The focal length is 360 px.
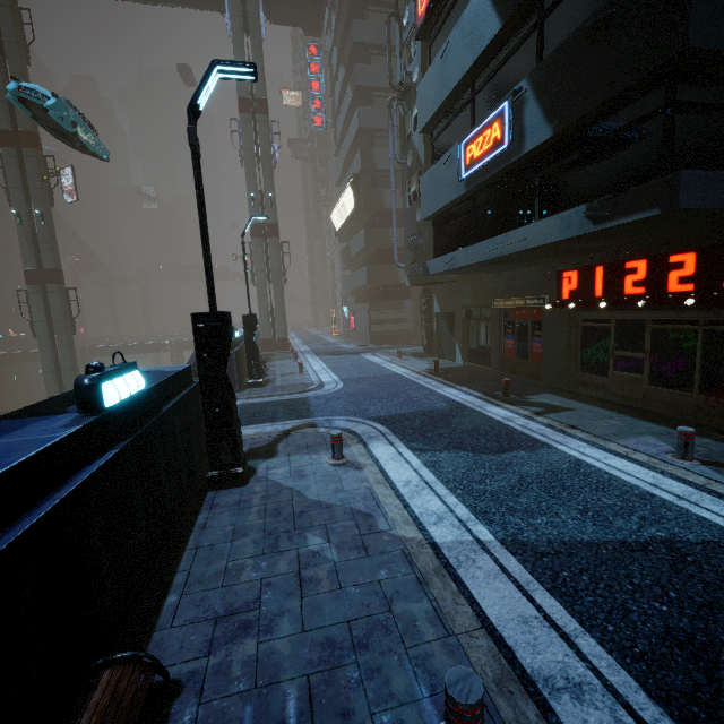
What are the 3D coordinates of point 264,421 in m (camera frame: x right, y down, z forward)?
(-2.75, 1.67, 10.16)

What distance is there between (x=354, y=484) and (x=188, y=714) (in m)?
3.68

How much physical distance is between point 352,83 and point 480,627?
35540 mm

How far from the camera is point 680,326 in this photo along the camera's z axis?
8203 millimetres

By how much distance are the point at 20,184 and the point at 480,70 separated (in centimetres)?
3054

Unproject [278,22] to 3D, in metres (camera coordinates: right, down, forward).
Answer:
(-7.51, -30.70, 32.69)

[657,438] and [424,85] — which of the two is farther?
[424,85]

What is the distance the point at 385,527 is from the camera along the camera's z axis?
489cm

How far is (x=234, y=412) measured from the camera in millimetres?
6406

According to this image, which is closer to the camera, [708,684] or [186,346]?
[708,684]

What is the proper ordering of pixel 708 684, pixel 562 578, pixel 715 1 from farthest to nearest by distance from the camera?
pixel 715 1, pixel 562 578, pixel 708 684

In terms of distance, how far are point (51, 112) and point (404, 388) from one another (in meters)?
16.2

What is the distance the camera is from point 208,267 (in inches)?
234

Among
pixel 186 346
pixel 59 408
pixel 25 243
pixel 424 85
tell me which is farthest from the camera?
pixel 186 346

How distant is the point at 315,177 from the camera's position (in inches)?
2266

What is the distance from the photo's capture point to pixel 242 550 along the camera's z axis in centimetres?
459

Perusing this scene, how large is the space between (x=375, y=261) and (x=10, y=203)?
1035 inches

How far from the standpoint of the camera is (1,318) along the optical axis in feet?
242

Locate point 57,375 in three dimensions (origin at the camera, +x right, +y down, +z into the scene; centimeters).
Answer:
(-2215, 95, 2630)

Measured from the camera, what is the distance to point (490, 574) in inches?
155

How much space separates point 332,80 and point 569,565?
4483cm

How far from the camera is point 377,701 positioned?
2.72 metres

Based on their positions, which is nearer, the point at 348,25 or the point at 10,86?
the point at 10,86
